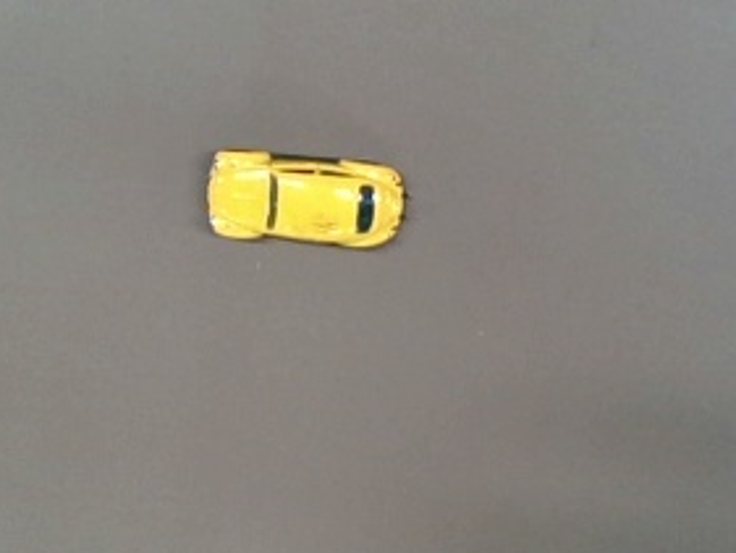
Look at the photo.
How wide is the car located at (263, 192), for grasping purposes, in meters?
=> 0.04
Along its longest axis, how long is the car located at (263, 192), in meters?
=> 0.11
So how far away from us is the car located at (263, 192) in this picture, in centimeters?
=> 54
